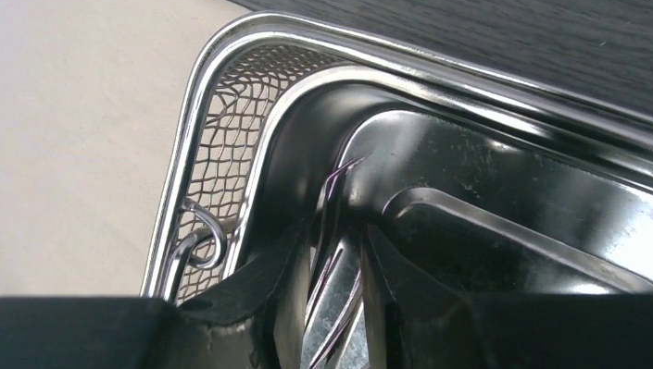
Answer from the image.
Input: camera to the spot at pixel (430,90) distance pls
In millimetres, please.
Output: Close to 82 mm.
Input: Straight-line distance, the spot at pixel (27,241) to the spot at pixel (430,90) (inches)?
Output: I'd say 11.7 in.
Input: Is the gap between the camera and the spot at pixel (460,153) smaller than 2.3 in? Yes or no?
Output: no
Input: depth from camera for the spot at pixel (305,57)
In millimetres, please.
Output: It's 100 mm away.
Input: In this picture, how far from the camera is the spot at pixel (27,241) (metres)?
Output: Looks like 0.272 m.
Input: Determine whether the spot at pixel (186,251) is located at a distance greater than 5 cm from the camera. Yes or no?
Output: yes
